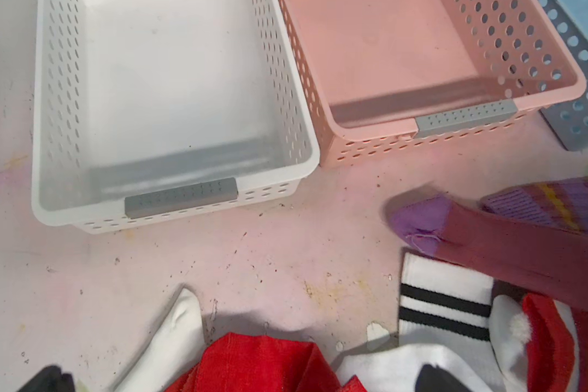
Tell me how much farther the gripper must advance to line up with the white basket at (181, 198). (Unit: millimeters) 159 mm
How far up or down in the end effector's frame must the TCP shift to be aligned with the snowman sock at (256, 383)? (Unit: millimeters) 158 mm down
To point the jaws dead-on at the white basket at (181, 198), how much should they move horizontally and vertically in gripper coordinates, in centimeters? 4.5 cm left, then 5.3 cm down
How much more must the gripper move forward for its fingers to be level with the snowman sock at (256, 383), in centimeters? 10.2 cm
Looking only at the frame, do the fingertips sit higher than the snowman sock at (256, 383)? yes
